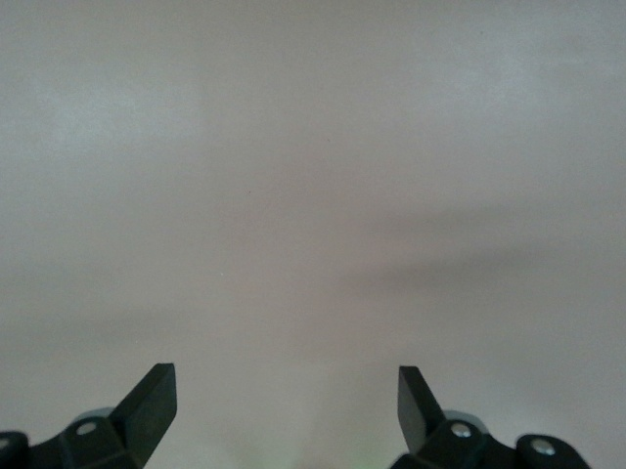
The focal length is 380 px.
1. Give me the depth of the point at (412, 256). Report lengths in inches. Return JSON.
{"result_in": 22.1}
2. The point at (130, 161) is how far from the camera in inches? Return JSON.
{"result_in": 19.7}
3. camera to the point at (378, 359) distance pls
Report lengths in inches. Return JSON.
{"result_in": 23.4}
4. Please tell me the depth of the point at (304, 244) as seen from the camera. Report lengths in inches. Return JSON.
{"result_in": 21.4}
5. Give me the range from the camera to the point at (166, 416). Report lengths in inches. Return JSON.
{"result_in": 5.6}
6. Distance of the point at (169, 61) from the lens in inches? Return JSON.
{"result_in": 18.8}
7. need distance the point at (169, 61) to the point at (130, 161)
Report lengths in inches. Return JSON.
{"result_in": 5.5}
8. Give the depth of the point at (543, 376) relative to the camera. Report lengths in inches. Return JSON.
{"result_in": 24.6}
